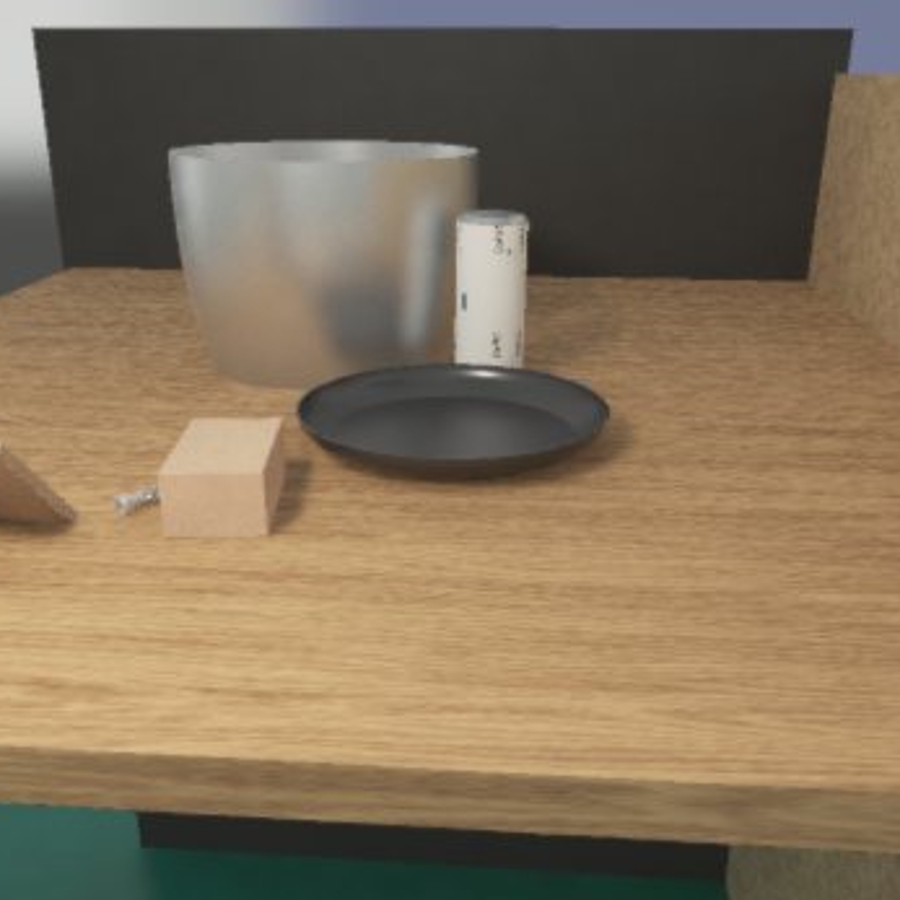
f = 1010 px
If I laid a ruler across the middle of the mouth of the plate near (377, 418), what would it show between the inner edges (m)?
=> Around 0.205 meters
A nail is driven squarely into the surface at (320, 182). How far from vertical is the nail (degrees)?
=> Around 90°
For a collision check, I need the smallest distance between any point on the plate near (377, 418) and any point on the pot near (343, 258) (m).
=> Around 0.024 meters
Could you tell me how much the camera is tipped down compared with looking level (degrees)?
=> Around 20°
